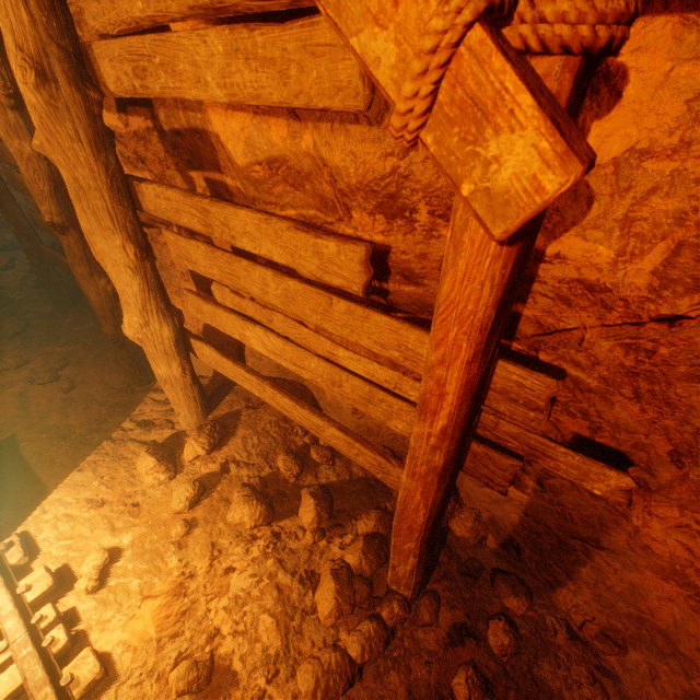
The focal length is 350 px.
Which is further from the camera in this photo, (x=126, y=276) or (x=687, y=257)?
(x=126, y=276)

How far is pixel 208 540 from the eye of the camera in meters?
2.81

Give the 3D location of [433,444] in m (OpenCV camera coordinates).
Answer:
(0.33, 0.38, 1.39)

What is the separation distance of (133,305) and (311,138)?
1989 millimetres

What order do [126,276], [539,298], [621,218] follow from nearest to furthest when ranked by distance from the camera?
1. [621,218]
2. [539,298]
3. [126,276]

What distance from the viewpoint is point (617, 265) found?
1.33m

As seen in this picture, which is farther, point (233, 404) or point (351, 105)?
point (233, 404)

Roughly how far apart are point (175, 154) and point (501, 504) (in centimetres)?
355

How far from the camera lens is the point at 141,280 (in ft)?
8.90

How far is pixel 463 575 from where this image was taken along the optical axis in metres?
2.58

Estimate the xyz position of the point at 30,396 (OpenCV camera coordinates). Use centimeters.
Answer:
(-371, 54, 405)

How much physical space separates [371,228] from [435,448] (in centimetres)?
112

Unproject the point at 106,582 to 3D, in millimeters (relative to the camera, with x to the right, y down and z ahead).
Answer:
(-1832, 1750, 2635)

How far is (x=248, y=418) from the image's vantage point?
3.65 metres

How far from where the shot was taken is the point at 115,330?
3.75 m

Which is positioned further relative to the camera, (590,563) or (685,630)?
(590,563)

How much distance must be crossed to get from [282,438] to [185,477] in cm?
95

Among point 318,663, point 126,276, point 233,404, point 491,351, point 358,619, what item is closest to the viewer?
point 491,351

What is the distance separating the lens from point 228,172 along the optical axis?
2455mm

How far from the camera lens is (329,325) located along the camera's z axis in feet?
6.13

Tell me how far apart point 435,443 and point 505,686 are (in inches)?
76.3

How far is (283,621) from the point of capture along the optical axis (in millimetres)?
2277

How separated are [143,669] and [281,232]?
2.78 m
